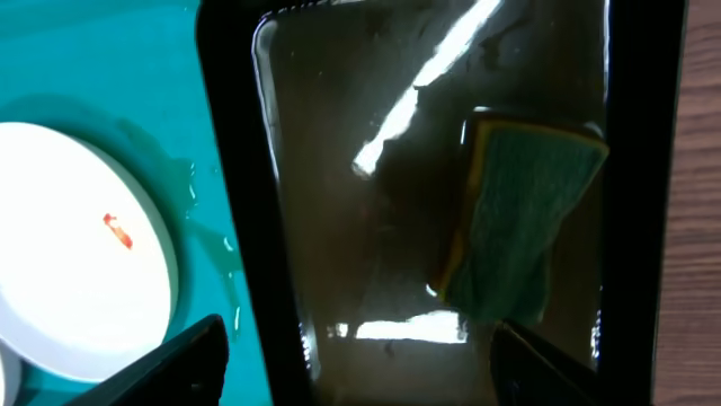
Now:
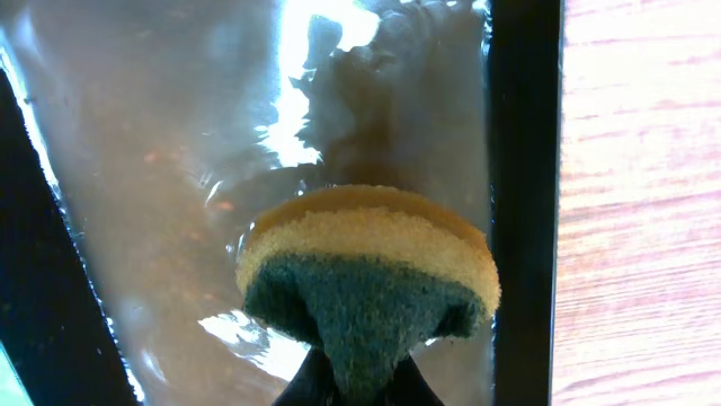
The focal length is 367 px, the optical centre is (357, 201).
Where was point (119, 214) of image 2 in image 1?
[310, 206]
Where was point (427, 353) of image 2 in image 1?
hidden
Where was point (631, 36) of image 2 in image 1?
out of view
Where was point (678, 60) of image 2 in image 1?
out of view
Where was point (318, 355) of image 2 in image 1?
on the gripper
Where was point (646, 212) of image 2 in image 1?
out of view
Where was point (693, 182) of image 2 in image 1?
out of view
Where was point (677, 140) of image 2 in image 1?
out of view
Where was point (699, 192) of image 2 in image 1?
out of view
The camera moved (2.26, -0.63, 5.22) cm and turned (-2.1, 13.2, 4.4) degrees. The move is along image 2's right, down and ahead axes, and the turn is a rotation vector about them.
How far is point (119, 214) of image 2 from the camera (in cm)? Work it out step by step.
In image 1: (310, 206)
Lens distortion: small
Without the rotation = (310, 206) rotated by (2.1, -13.2, -4.4) degrees = (220, 200)
Parallax in x = 220 - 119 = 101 px
Pixels from centre = 220 - 357 = -137 px
Depth = (focal length · move right - pixels from centre · move ahead) / parallax = (367 · 2.26 - (-137) · 5.22) / 101 = (829.42 - (-715.14)) / 101 = 1544.56 / 101 = 15.3 cm
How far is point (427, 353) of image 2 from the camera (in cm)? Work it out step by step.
In image 1: hidden, so can't triangulate
Depth by eye ≈ 17.3 cm
